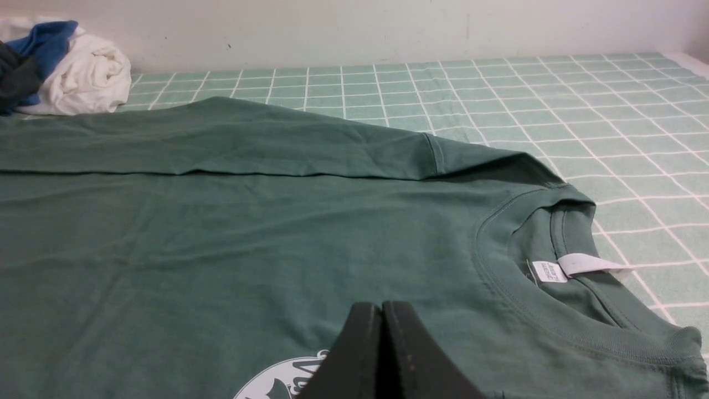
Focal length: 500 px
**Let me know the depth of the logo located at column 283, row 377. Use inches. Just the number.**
11.4

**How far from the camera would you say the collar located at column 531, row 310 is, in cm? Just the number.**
32.5

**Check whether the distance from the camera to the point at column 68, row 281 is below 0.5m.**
yes

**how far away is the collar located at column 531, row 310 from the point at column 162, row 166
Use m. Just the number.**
0.365

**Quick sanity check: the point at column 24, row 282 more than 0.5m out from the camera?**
no

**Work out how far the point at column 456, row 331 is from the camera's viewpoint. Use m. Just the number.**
0.313

